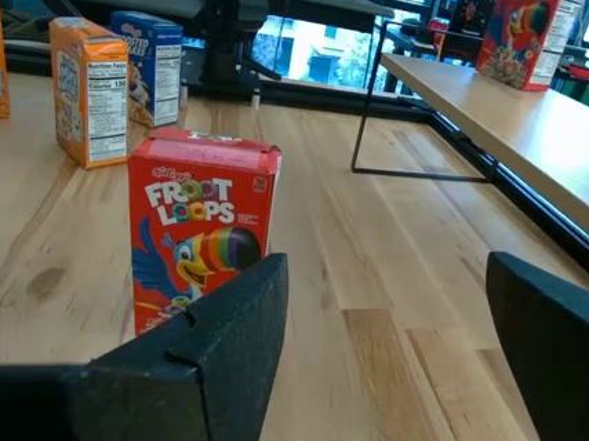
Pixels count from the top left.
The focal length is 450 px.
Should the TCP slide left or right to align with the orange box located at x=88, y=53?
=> left
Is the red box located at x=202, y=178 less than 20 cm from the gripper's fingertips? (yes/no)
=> yes
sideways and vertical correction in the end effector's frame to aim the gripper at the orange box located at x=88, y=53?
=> left 23.7 cm, then up 3.4 cm
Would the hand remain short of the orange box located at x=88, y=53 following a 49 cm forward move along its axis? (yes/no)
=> no
